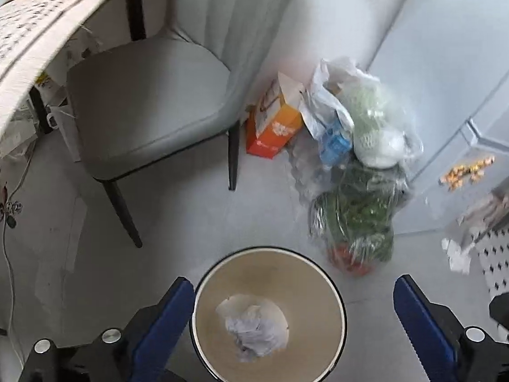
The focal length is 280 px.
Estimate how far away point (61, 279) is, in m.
0.623
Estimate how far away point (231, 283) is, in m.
0.498
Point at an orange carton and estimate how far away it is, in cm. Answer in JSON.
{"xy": [273, 131], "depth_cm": 94.1}
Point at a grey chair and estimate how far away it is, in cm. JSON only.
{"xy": [149, 110], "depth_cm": 48.4}
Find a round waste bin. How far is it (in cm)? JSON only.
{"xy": [268, 323], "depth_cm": 56.8}
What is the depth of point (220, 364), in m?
0.388
